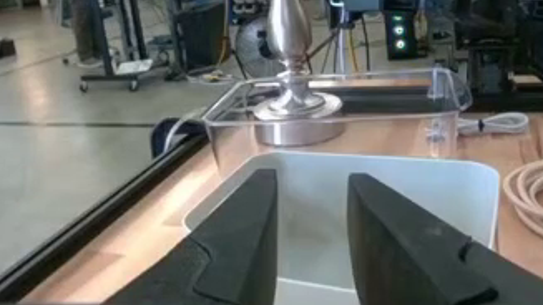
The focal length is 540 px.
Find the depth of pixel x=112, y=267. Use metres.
~0.477 m.

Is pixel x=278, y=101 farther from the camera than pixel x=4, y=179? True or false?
False.

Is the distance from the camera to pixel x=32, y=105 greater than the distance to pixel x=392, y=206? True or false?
True.

